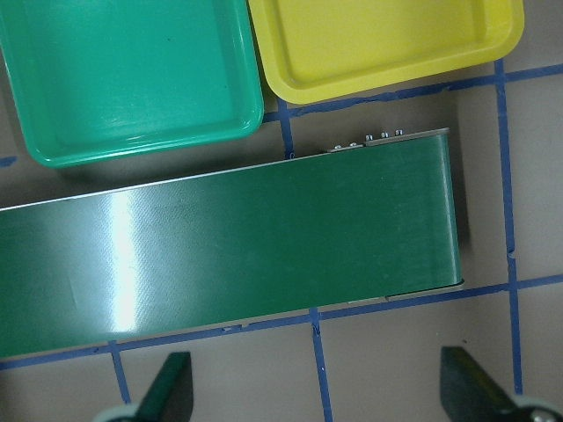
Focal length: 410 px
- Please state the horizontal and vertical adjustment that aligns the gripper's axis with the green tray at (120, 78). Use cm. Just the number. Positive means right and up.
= [-18.7, +16.7]
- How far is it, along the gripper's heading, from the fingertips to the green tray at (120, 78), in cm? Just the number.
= 29.5
